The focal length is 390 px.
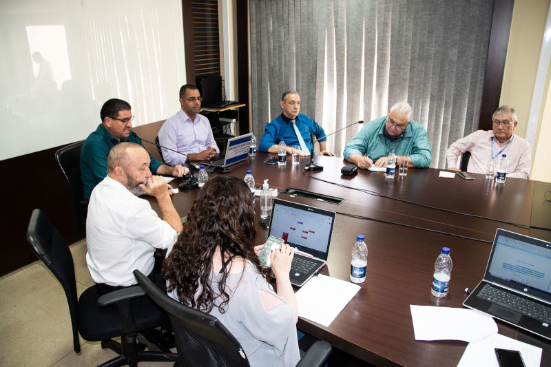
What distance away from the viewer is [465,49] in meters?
4.20

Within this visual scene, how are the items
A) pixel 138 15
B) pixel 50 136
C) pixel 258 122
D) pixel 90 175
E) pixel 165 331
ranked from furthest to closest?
pixel 258 122
pixel 138 15
pixel 50 136
pixel 90 175
pixel 165 331

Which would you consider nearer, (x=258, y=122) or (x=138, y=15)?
(x=138, y=15)

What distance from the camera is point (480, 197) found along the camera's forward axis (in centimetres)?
266

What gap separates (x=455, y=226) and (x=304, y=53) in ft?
11.9

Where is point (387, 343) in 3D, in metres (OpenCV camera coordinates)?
(0.38, 0.55, 1.34)

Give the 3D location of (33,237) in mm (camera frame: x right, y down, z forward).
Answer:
(-1017, 228, 1649)

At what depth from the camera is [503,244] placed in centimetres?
162

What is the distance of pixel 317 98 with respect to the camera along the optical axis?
5.25m

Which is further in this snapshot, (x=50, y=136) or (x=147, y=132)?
(x=147, y=132)

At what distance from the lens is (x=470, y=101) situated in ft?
14.1

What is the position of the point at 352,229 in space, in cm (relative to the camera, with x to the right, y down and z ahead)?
(43, 26, 219)

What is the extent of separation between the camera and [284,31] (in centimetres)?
529

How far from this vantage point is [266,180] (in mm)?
2600

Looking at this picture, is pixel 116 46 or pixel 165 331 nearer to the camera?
pixel 165 331

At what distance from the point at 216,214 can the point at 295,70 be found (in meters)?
4.37

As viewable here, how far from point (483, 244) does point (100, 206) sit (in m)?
1.90

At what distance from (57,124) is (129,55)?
1.12 metres

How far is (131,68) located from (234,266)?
3.49 metres

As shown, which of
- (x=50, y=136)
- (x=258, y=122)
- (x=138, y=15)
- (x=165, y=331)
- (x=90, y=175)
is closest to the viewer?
(x=165, y=331)

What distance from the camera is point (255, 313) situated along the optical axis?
4.04 ft

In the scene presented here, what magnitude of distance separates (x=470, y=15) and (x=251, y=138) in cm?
268

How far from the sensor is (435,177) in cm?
307
